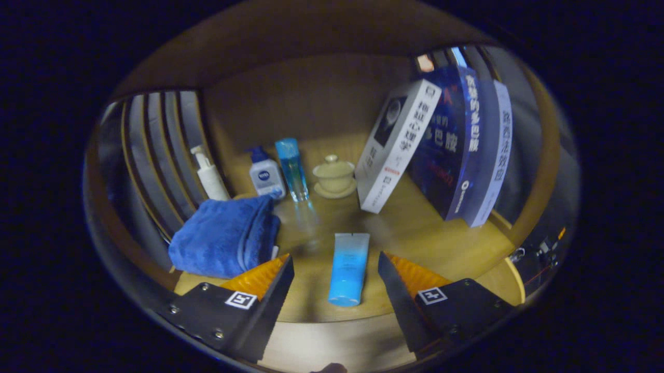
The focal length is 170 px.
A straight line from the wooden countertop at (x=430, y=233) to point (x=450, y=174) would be 10.2 centimetres long.
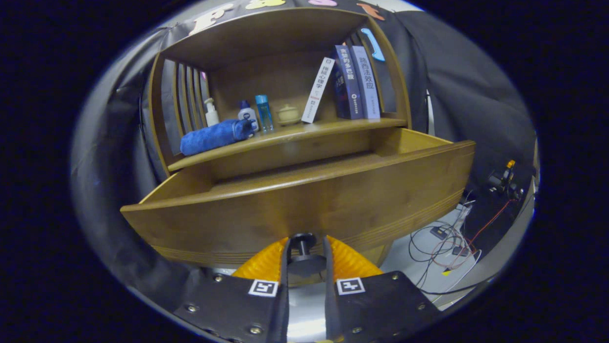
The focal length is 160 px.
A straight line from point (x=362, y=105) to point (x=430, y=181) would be 31.3 centimetres long.
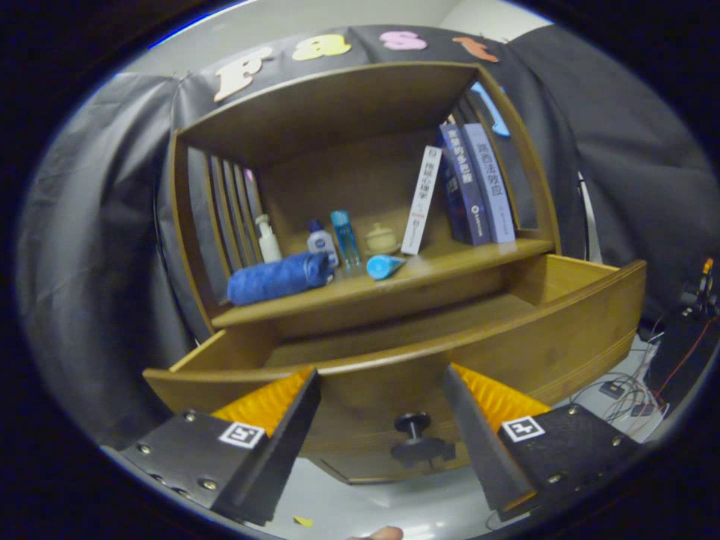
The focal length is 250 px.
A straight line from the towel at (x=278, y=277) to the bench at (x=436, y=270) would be 23.4 centimetres long.
